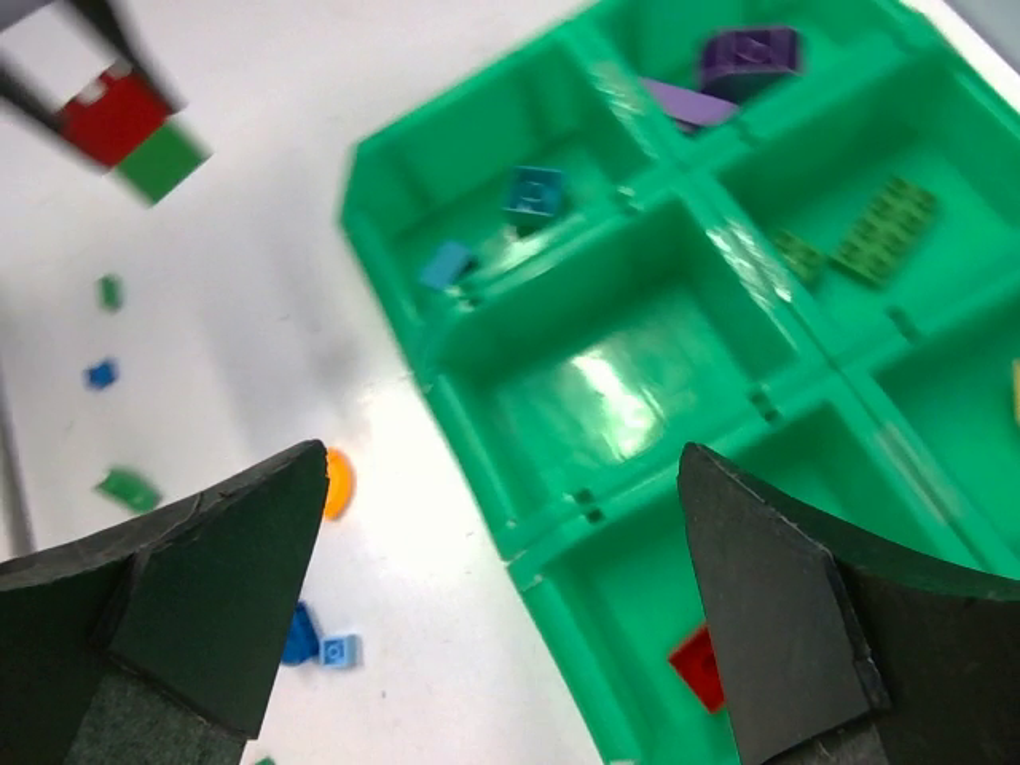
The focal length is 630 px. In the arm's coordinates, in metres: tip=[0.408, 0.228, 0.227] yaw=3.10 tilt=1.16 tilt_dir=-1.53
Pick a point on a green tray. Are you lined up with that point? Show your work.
Green tray: at (625, 333)
Going straight down, the gripper lands at: (571, 504)
Gap right in the image ≈ 0.025 m
Gap up in the image ≈ 0.107 m
Image right, in the arm's axes = (cos(yaw), sin(yaw)) = (cos(3.10), sin(3.10)) = (-0.999, 0.042)
Image up, in the arm's axes = (-sin(yaw), cos(yaw)) = (-0.042, -0.999)
Move = gap right × image right + gap up × image up = 0.025 × (-0.999, 0.042) + 0.107 × (-0.042, -0.999) = (-0.029, -0.106) m
New position = tip + move = (0.408, 0.228) + (-0.029, -0.106) = (0.379, 0.122) m
Distance to move = √((-0.029)² + (-0.106)²) = 0.110 m
Lined up (within 0.02 m)? 0.110 ≥ 0.02, so no
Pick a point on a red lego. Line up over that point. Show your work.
Red lego: at (692, 660)
Going straight down, the gripper lands at: (571, 504)
Gap right in the image ≈ 0.051 m
Gap up in the image ≈ -0.072 m
Image right, in the arm's axes = (cos(yaw), sin(yaw)) = (cos(3.10), sin(3.10)) = (-0.999, 0.042)
Image up, in the arm's axes = (-sin(yaw), cos(yaw)) = (-0.042, -0.999)
Move = gap right × image right + gap up × image up = 0.051 × (-0.999, 0.042) + (-0.072) × (-0.042, -0.999) = (-0.048, 0.074) m
New position = tip + move = (0.408, 0.228) + (-0.048, 0.074) = (0.360, 0.302) m
Distance to move = √((-0.048)² + 0.074²) = 0.088 m
Lined up already (within 0.02 m)? 0.088 ≥ 0.02, so no
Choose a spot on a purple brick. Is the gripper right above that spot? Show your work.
Purple brick: at (745, 59)
Going straight down, the gripper lands at: (571, 504)
Gap right in the image ≈ 0.101 m
Gap up in the image ≈ 0.256 m
Image right, in the arm's axes = (cos(yaw), sin(yaw)) = (cos(3.10), sin(3.10)) = (-0.999, 0.042)
Image up, in the arm's axes = (-sin(yaw), cos(yaw)) = (-0.042, -0.999)
Move = gap right × image right + gap up × image up = 0.101 × (-0.999, 0.042) + 0.256 × (-0.042, -0.999) = (-0.112, -0.252) m
New position = tip + move = (0.408, 0.228) + (-0.112, -0.252) = (0.296, -0.024) m
Distance to move = √((-0.112)² + (-0.252)²) = 0.276 m
Lined up (within 0.02 m)? 0.276 ≥ 0.02, so no
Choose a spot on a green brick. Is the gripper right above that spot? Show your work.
Green brick: at (168, 158)
Going straight down, the gripper lands at: (571, 504)
Gap right in the image ≈ -0.149 m
Gap up in the image ≈ 0.130 m
Image right, in the arm's axes = (cos(yaw), sin(yaw)) = (cos(3.10), sin(3.10)) = (-0.999, 0.042)
Image up, in the arm's axes = (-sin(yaw), cos(yaw)) = (-0.042, -0.999)
Move = gap right × image right + gap up × image up = -0.149 × (-0.999, 0.042) + 0.130 × (-0.042, -0.999) = (0.143, -0.136) m
New position = tip + move = (0.408, 0.228) + (0.143, -0.136) = (0.551, 0.092) m
Distance to move = √(0.143² + (-0.136)²) = 0.197 m
Lined up (within 0.02 m)? 0.197 ≥ 0.02, so no
